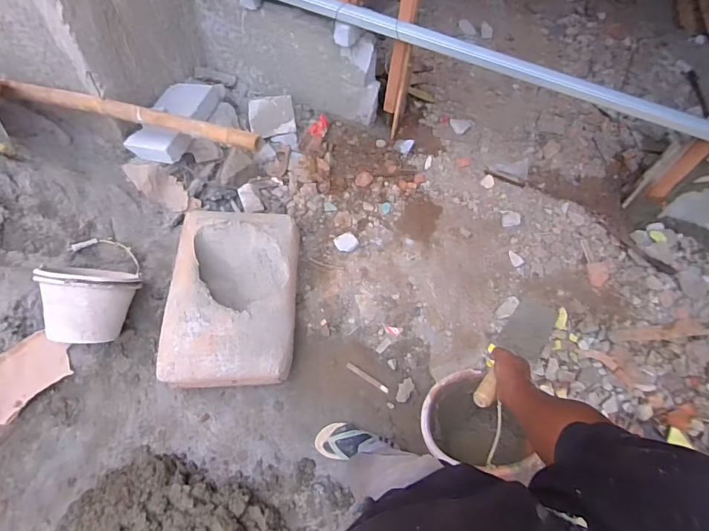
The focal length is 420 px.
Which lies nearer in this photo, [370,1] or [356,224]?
[356,224]

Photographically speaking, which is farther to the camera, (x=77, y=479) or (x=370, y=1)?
(x=370, y=1)

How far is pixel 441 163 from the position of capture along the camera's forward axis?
186.2 centimetres

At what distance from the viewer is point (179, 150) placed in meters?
1.677

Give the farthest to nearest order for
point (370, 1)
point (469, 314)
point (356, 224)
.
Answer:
point (370, 1) → point (356, 224) → point (469, 314)

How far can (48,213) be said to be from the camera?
55.32 inches

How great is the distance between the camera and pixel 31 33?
1.438 m

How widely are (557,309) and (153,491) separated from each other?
1.418 metres

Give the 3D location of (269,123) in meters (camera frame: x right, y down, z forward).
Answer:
(-0.352, -0.603, 1.812)

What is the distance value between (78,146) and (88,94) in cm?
27.5

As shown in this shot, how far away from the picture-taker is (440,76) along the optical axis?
7.213 feet

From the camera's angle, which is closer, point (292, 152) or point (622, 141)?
point (292, 152)

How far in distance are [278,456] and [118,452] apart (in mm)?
450

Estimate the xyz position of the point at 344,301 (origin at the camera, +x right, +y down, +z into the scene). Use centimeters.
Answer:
(-3.1, 12.9, 152.1)

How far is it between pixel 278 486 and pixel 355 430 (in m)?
0.274

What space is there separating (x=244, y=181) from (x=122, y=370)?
798 mm

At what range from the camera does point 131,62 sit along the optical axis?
1.604 meters

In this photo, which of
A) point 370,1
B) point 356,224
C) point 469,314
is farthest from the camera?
point 370,1

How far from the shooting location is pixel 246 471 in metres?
1.277

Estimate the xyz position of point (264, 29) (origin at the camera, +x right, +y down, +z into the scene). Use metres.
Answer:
(-0.360, -0.958, 1.731)

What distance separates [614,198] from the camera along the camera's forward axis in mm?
1865

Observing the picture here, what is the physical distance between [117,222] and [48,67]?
592 millimetres

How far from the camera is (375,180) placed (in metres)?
1.785
